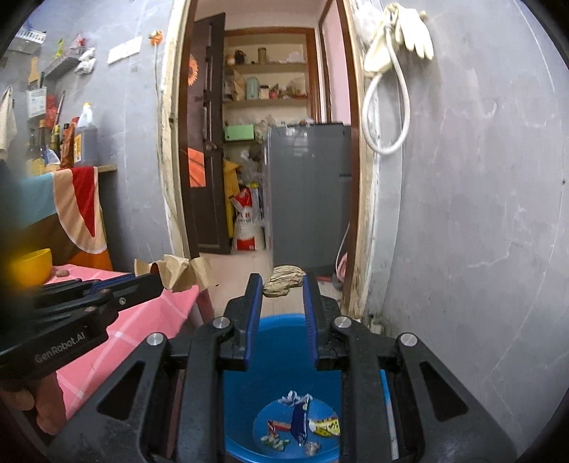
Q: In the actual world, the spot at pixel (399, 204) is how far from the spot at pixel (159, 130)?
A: About 895 millimetres.
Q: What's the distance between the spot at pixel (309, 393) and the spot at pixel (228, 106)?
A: About 2070 millimetres.
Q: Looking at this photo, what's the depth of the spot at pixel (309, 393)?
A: About 402 millimetres.
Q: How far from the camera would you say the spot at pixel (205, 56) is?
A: About 1198 millimetres.
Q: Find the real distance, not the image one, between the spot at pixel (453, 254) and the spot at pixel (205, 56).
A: About 1856 millimetres.
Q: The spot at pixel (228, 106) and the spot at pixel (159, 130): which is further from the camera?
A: The spot at pixel (228, 106).
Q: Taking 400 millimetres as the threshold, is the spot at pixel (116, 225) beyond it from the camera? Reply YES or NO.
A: YES.
